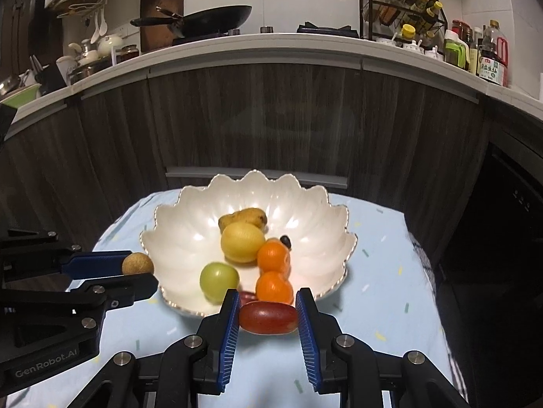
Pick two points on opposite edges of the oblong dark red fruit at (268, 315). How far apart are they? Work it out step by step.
Actual size ≈ 1.6 cm
Edge pixels: (268, 301), (268, 334)
Apparent size = 334 - 301 = 33 px
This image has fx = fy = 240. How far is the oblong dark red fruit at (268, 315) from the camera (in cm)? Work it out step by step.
Distance = focal length · actual size / apparent size = 240 · 1.6 / 33 = 11.6 cm
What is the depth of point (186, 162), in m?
0.706
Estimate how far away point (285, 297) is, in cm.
25.5
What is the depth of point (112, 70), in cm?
49.5
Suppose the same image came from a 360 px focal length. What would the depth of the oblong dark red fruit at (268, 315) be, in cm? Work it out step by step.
Distance = focal length · actual size / apparent size = 360 · 1.6 / 33 = 17.5 cm
